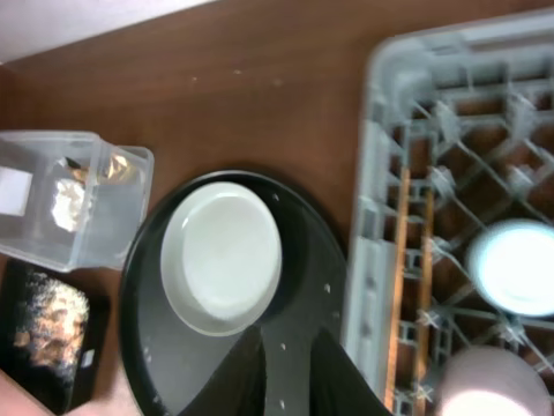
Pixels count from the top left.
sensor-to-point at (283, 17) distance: 494 mm.
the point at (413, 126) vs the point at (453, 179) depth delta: 55 mm.
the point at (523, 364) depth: 260 mm.
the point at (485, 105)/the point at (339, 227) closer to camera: The point at (485, 105).
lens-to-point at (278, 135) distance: 471 mm.
